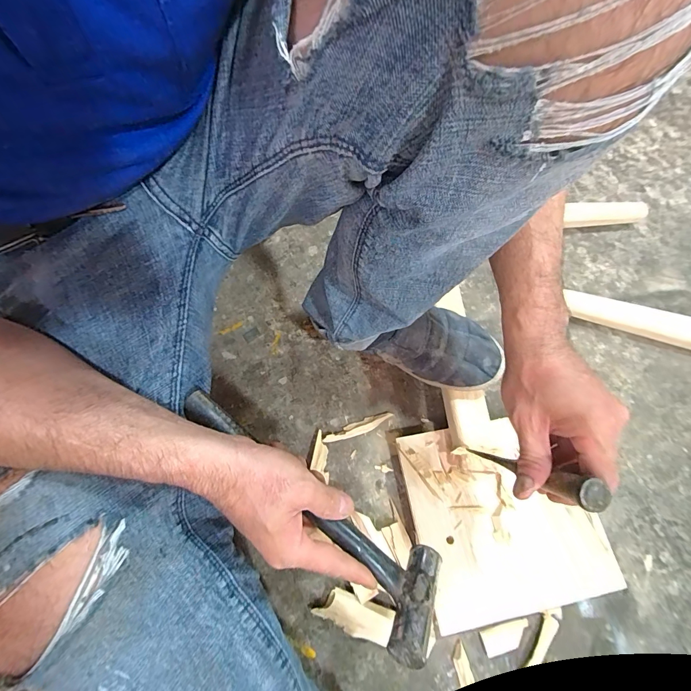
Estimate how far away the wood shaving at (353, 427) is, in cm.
51.1
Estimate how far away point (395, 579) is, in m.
0.30
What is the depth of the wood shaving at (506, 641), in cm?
42.7
